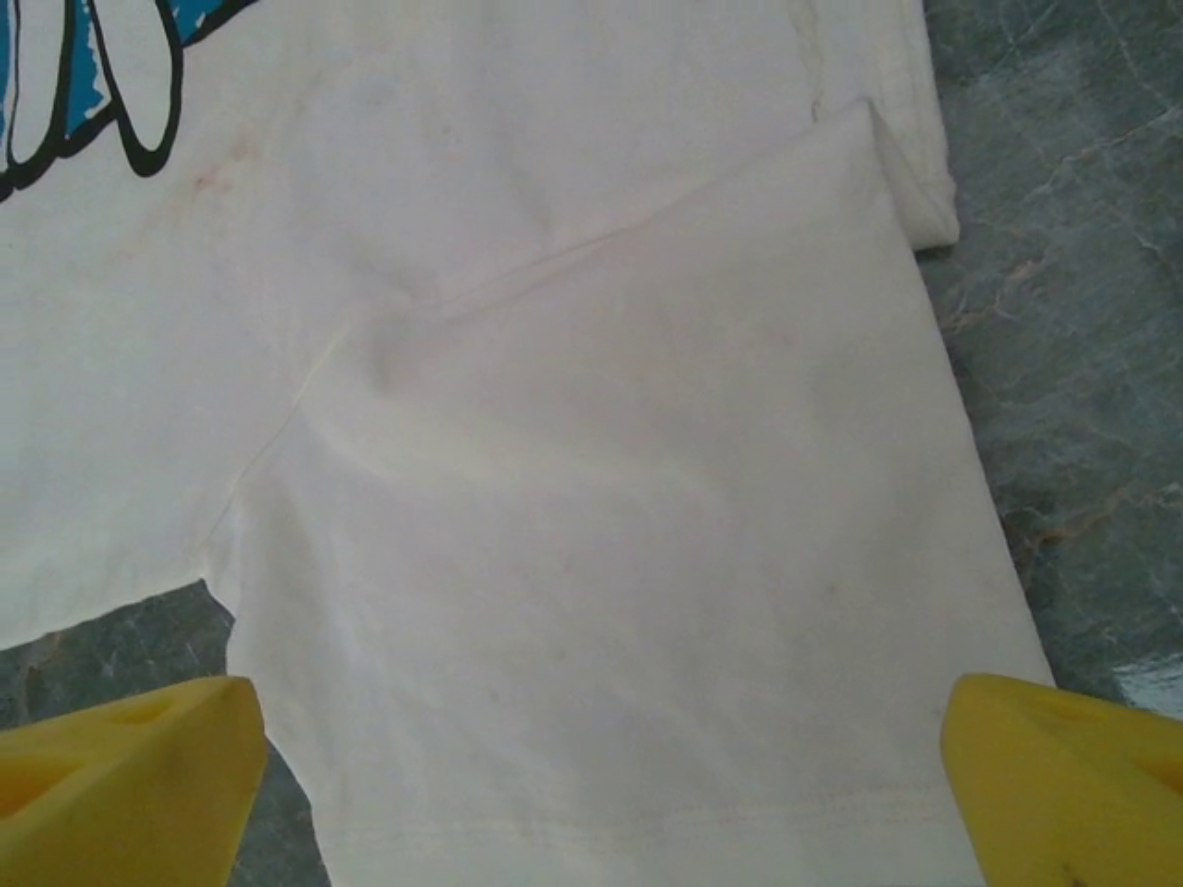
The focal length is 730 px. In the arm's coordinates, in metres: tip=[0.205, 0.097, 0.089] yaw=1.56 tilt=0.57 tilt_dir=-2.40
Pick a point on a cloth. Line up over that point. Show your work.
Cloth: at (500, 340)
Spot straight below the gripper: (736, 576)
Offset right in the image ≈ -0.061 m
Offset up in the image ≈ 0.054 m
Image right, in the arm's axes = (cos(yaw), sin(yaw)) = (cos(1.56), sin(1.56)) = (0.011, 1.000)
Image up, in the arm's axes = (-sin(yaw), cos(yaw)) = (-1.000, 0.011)
Move = offset right · image right + offset up · image up = -0.061 · (0.011, 1.000) + 0.054 · (-1.000, 0.011) = (-0.055, -0.060) m
New position = tip + move = (0.205, 0.097) + (-0.055, -0.060) = (0.150, 0.037) m
Length of the move = √((-0.055)² + (-0.060)²) = 0.081 m
Lined up to begin with (within 0.02 m)? 0.081 ≥ 0.02, so no
